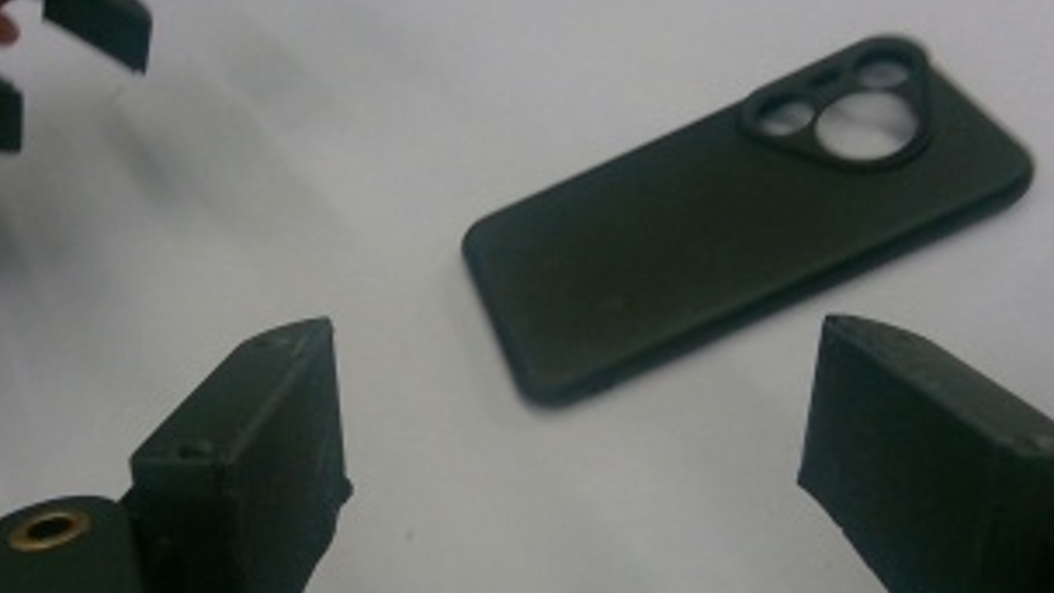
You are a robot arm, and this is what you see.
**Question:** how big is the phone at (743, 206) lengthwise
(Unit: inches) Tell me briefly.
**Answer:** I'd guess 6.5 inches.

